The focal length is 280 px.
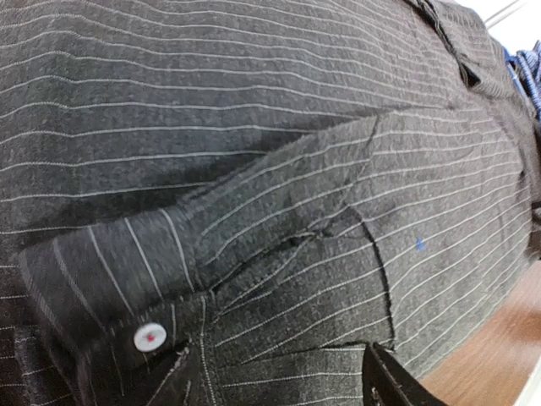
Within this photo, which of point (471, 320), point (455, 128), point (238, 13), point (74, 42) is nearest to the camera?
point (74, 42)

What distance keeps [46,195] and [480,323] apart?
0.867 feet

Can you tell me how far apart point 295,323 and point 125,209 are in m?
0.081

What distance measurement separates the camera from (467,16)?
27.7 centimetres

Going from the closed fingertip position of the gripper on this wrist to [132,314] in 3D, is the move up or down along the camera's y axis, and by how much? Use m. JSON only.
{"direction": "up", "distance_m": 0.019}

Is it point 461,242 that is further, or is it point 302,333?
point 461,242

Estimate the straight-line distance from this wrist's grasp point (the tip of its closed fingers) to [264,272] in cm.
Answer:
3.5

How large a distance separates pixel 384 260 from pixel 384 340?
4.2 cm

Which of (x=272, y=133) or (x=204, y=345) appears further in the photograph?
(x=272, y=133)

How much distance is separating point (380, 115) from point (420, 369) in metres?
0.155

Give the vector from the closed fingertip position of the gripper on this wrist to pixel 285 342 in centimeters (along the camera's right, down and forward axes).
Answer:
(0.2, 0.1, 1.5)

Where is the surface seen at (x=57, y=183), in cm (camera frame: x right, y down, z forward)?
(-7.8, -1.0, 8.0)

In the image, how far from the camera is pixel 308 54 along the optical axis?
0.152 m

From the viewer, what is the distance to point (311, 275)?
0.121 metres

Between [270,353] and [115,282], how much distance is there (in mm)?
65

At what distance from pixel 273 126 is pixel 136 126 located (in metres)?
0.061

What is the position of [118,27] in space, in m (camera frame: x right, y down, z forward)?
(-0.075, -0.086, 0.100)

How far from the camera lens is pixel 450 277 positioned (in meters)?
0.161

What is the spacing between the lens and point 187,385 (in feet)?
0.260

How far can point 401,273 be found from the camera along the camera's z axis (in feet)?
0.473

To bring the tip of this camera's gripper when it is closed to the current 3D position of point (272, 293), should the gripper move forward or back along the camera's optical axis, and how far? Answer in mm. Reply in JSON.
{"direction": "forward", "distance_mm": 18}

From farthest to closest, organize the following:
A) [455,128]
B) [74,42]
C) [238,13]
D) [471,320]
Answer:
[455,128], [471,320], [238,13], [74,42]

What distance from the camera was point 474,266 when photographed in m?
0.177

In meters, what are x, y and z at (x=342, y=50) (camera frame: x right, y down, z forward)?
(0.044, -0.108, 0.167)

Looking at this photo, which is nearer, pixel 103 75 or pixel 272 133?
pixel 103 75

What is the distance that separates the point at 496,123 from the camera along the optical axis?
11.03 inches

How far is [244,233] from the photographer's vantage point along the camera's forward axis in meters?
0.112
